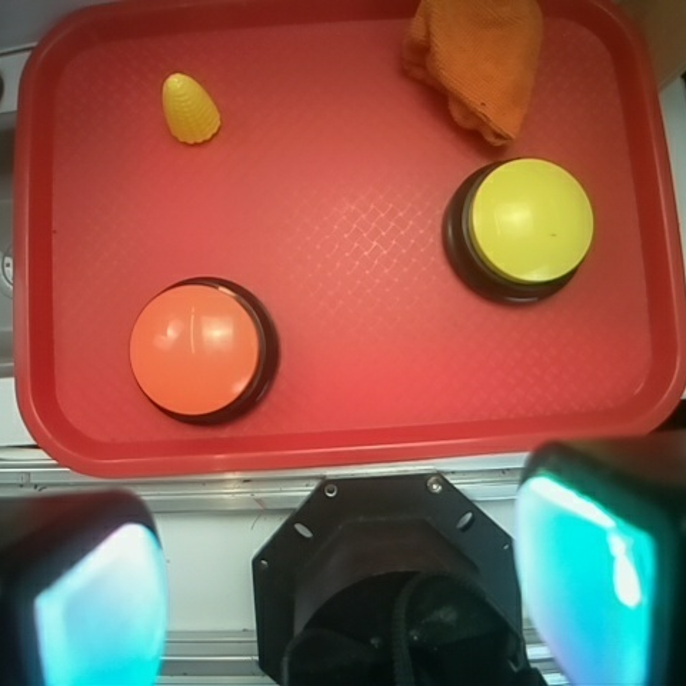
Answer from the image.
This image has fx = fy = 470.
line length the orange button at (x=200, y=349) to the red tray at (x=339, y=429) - 9.5 centimetres
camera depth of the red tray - 28.5 centimetres
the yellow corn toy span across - 3.0 centimetres
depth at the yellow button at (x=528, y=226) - 25.4 centimetres
